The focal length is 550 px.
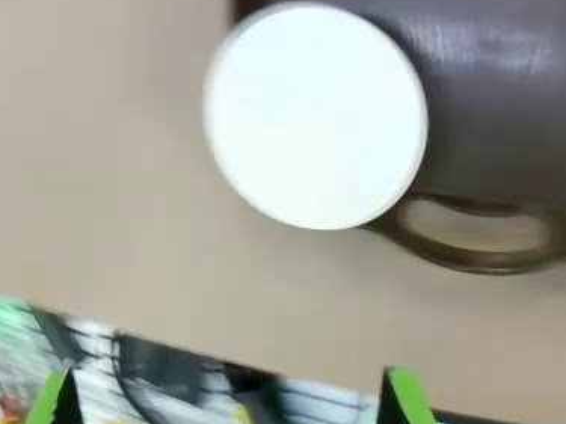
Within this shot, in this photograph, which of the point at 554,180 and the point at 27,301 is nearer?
the point at 554,180

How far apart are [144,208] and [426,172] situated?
20.6cm

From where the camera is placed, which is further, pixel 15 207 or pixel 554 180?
pixel 15 207

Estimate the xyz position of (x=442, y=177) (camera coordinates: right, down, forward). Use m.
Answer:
(0.093, -0.020, 0.308)

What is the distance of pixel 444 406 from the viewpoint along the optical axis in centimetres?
35.2

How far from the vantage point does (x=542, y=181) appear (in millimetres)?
287

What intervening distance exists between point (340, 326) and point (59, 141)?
259 mm

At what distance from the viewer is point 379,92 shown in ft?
0.850

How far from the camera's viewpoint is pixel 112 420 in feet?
2.329

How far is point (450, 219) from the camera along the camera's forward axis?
31.3 centimetres

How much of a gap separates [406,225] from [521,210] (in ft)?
0.225

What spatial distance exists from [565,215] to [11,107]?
0.421m

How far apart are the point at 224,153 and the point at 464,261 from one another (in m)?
0.144

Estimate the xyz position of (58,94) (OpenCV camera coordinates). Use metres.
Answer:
(-0.173, -0.093, 0.394)

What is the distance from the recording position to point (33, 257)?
0.460m

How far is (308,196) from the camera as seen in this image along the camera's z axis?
0.945 ft

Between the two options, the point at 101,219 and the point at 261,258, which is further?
the point at 101,219

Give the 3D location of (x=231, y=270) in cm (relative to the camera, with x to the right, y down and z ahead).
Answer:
(-3.6, 4.2, 38.6)

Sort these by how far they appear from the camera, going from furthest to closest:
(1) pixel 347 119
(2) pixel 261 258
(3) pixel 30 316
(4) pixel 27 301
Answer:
1. (3) pixel 30 316
2. (4) pixel 27 301
3. (2) pixel 261 258
4. (1) pixel 347 119

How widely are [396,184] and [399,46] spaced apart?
0.274 ft

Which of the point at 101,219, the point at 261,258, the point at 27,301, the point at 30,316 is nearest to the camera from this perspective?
the point at 261,258

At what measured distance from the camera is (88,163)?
15.89 inches

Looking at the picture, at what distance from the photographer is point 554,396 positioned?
319mm
